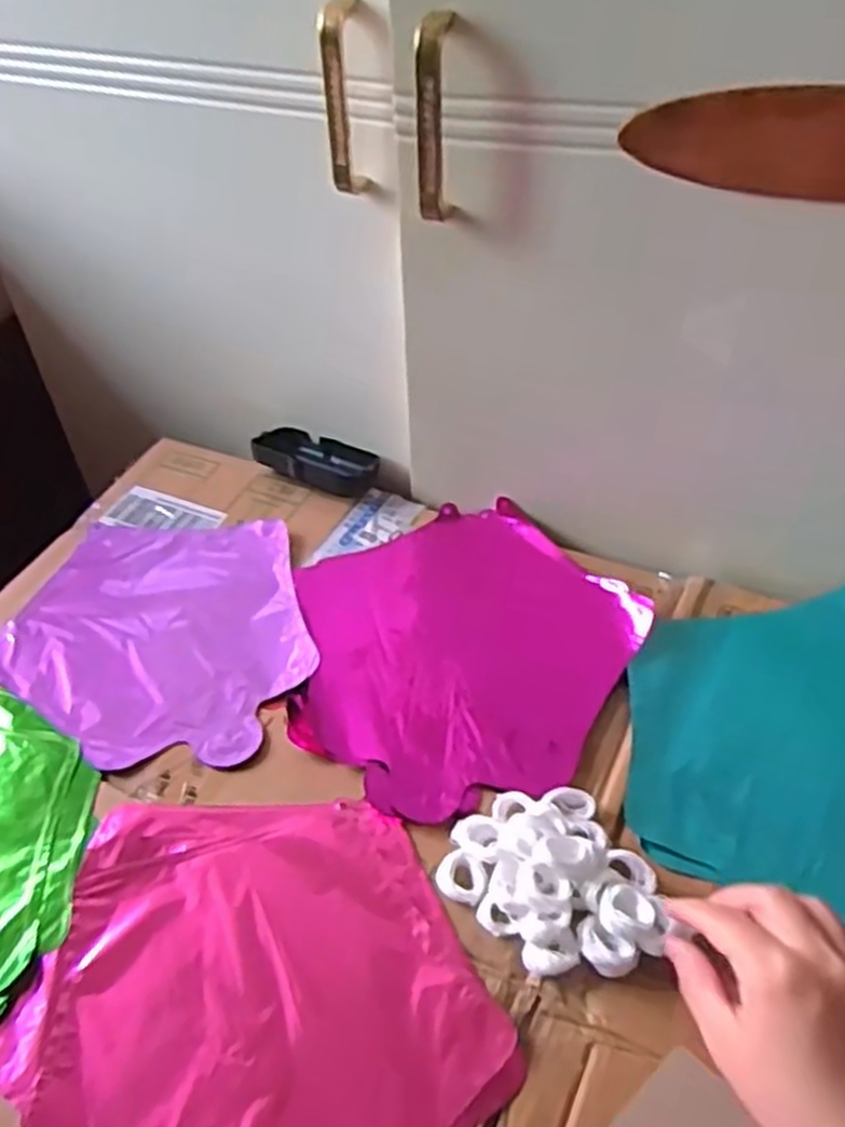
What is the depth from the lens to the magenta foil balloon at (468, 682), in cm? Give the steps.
Edge pixels: (298, 606), (652, 608)
Actual span across the line of sight ≈ 23.9 cm
Span in the image = √((652 - 298)² + (608 - 606)²) = 354 px
Focal length ≈ 870 px
Depth = focal length · actual span / span in the image = 870 · 23.9 / 354 = 58.7 cm
